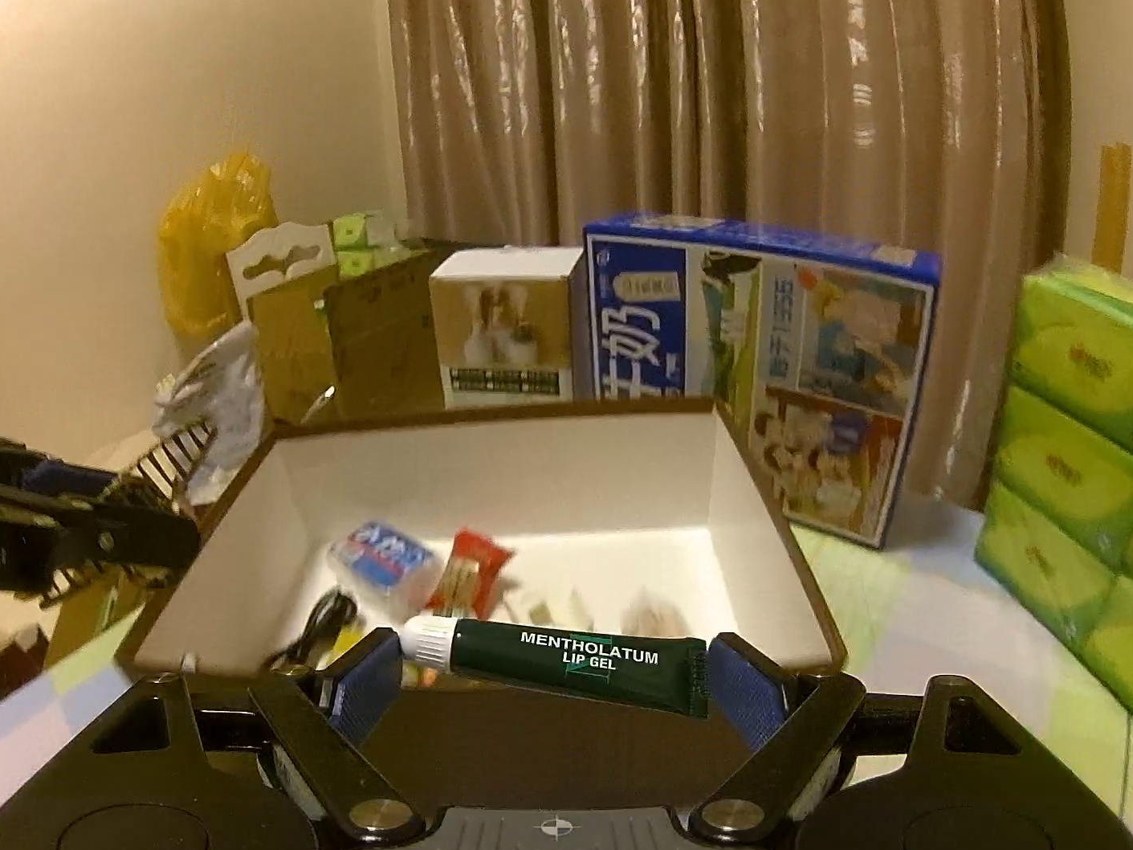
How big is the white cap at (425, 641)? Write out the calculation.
Real size ≈ 1.2 cm
Endpoints: (421, 665), (430, 614)
Apparent size = √((430 - 421)² + (665 - 614)²) = 52 px
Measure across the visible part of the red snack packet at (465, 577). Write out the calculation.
Real size ≈ 3.6 cm
Endpoints: (445, 569), (492, 589)
Apparent size = √((492 - 445)² + (589 - 569)²) = 51 px
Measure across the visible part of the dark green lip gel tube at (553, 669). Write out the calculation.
Real size ≈ 1.5 cm
Endpoints: (551, 692), (557, 629)
Apparent size = √((557 - 551)² + (692 - 629)²) = 63 px
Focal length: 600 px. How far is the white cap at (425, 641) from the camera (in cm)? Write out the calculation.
Distance = focal length · real size / apparent size = 600 · 1.2 / 52 = 13.8 cm
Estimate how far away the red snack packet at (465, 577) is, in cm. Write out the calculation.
Distance = focal length · real size / apparent size = 600 · 3.6 / 51 = 42.4 cm
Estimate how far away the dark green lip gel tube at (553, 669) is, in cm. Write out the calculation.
Distance = focal length · real size / apparent size = 600 · 1.5 / 63 = 14.3 cm
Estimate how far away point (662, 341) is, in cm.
46.6
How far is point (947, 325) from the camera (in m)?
1.042
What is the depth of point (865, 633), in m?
0.369
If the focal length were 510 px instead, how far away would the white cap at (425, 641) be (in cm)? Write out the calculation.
Distance = focal length · real size / apparent size = 510 · 1.2 / 52 = 11.8 cm
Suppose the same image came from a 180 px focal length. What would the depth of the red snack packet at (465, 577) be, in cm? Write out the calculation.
Distance = focal length · real size / apparent size = 180 · 3.6 / 51 = 12.7 cm
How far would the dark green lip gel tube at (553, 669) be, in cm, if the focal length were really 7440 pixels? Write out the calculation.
Distance = focal length · real size / apparent size = 7440 · 1.5 / 63 = 177.1 cm
